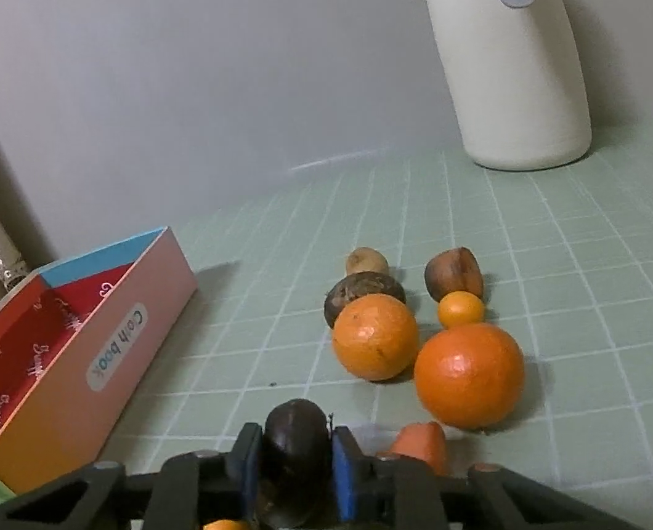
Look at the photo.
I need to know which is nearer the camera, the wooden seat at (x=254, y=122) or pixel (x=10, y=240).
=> No wooden seat visible
How far off is pixel (x=96, y=276) from whoever took this picture?
=> 0.379 m
Where along the depth axis is pixel (x=419, y=71), counting from the camera?
=> 0.473 m
Is a dark round fruit in the frame?
=> Yes
